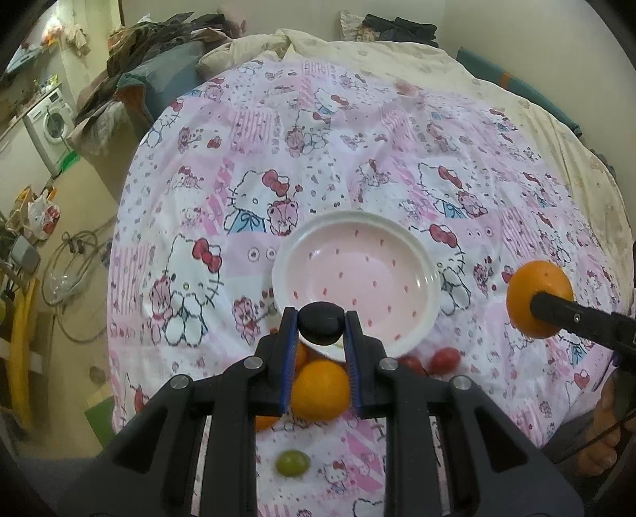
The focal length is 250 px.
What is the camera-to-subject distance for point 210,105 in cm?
39.5

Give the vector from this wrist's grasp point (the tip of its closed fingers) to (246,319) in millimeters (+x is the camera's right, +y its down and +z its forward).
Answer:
(-79, 35, 121)

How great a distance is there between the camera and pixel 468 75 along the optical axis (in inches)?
29.71

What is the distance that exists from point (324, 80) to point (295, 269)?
0.564 metres

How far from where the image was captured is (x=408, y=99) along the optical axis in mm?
486

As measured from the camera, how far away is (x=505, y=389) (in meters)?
0.195

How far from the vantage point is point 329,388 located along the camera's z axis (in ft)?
0.613

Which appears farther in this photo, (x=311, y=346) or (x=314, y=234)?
(x=314, y=234)

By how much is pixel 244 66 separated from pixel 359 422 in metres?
0.790

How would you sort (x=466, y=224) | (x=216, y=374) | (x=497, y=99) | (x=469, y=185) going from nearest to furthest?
(x=216, y=374), (x=466, y=224), (x=469, y=185), (x=497, y=99)

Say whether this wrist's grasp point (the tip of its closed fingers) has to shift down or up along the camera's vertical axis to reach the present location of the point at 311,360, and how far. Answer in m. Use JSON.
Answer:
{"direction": "down", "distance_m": 0.070}

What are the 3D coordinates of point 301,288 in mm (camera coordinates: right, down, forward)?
(-21, 38, 280)

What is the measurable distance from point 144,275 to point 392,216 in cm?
36.0

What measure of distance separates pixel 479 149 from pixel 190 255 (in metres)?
0.645

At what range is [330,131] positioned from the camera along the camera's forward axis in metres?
0.440

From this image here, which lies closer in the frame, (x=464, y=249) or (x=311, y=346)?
(x=311, y=346)

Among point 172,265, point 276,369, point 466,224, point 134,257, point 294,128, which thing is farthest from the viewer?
point 294,128

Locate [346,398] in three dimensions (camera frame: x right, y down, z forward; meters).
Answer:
(0.024, 0.127, 0.190)

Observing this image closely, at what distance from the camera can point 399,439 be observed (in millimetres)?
46

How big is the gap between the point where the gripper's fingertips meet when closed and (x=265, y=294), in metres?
0.152

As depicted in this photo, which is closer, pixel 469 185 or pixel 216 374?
pixel 216 374

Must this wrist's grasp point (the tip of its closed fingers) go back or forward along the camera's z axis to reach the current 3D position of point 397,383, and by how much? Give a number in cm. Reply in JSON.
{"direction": "back", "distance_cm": 6.4}

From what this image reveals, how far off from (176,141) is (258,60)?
440mm

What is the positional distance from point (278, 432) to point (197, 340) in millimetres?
125

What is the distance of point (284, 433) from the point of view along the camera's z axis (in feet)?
0.628

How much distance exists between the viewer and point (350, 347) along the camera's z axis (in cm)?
9.0

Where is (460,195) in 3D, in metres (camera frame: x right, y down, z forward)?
(0.252, -0.107, 0.377)
